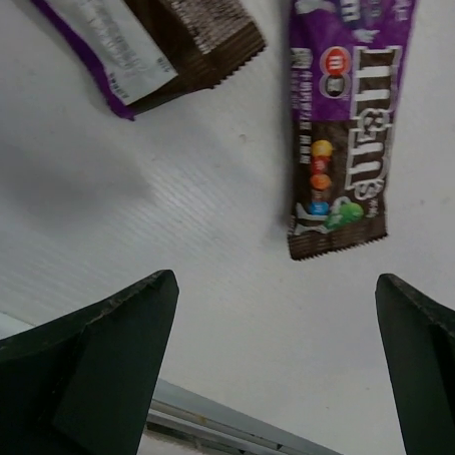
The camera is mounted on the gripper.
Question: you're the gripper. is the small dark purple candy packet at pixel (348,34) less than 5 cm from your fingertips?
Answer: No

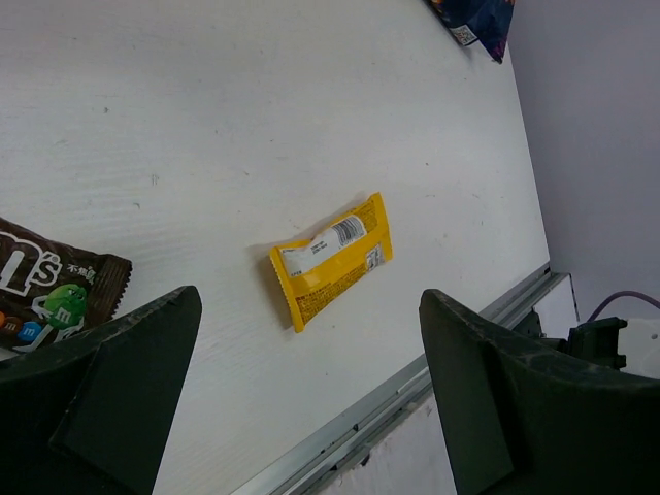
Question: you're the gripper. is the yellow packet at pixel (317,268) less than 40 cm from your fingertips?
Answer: Yes

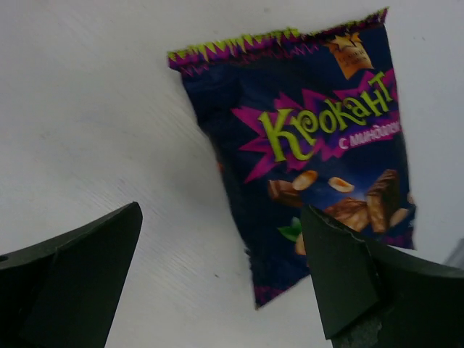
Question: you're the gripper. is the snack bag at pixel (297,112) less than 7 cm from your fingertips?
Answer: No

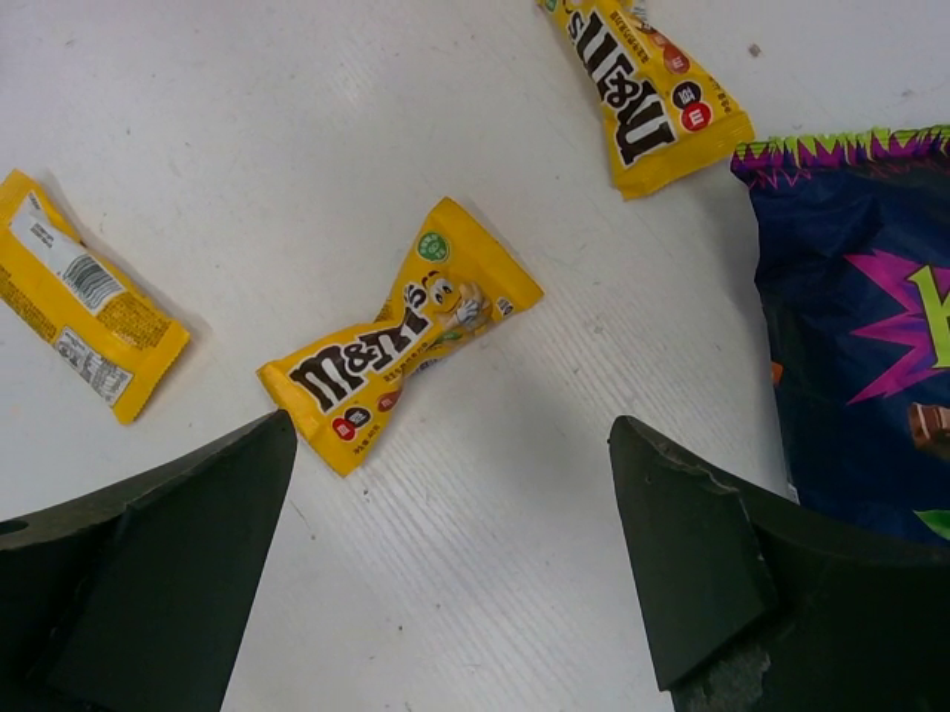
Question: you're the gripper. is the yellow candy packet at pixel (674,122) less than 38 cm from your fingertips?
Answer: Yes

